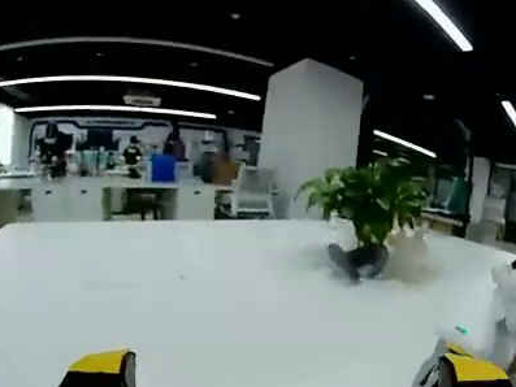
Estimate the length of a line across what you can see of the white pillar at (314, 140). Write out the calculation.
True size ≈ 125.4 cm
Endpoints: (262, 134), (357, 145)
Size in pixels = √((357 − 262)² + (145 − 134)²) = 96 px
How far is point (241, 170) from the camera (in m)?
2.766
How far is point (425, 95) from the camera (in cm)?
321.4
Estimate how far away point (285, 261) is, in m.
0.767
